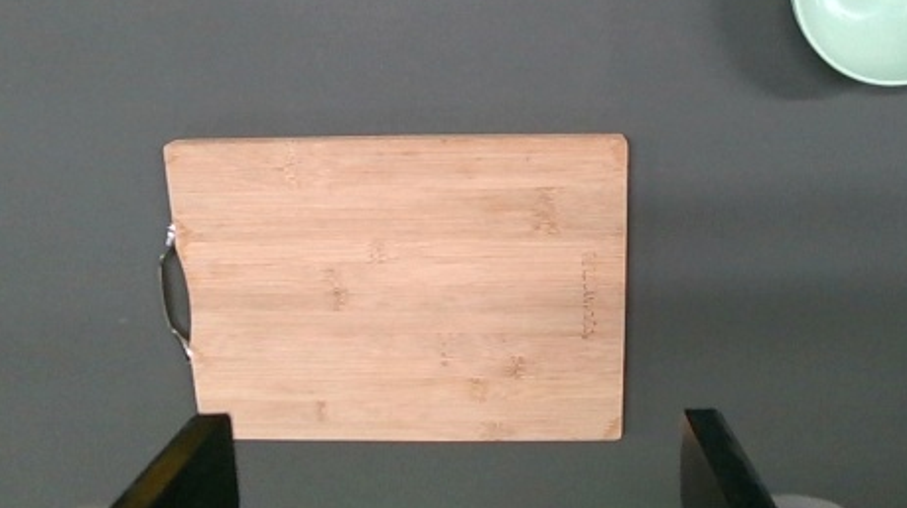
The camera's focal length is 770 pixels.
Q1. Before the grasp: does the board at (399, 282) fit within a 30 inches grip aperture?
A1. Yes.

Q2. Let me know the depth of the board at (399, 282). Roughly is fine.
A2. 56 centimetres.

